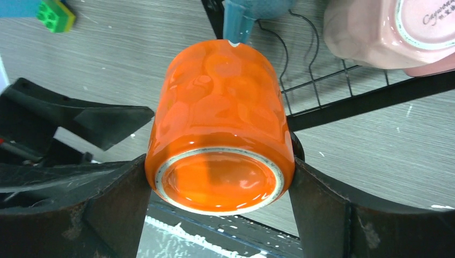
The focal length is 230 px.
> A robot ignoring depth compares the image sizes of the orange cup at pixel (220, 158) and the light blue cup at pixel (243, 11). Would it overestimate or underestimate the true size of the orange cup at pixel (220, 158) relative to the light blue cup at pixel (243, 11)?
overestimate
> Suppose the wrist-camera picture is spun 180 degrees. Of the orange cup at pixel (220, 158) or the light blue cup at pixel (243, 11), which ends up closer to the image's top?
the orange cup
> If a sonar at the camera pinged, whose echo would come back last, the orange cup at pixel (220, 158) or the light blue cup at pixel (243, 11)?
the light blue cup
